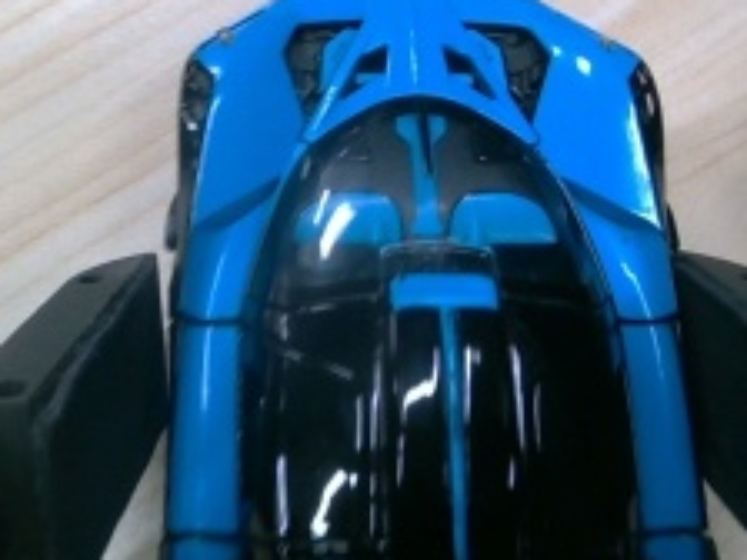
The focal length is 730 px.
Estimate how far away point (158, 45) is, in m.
0.131
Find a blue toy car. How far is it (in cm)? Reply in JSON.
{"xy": [435, 498], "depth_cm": 7.0}
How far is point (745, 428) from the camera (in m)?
0.074
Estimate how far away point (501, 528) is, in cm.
7.0
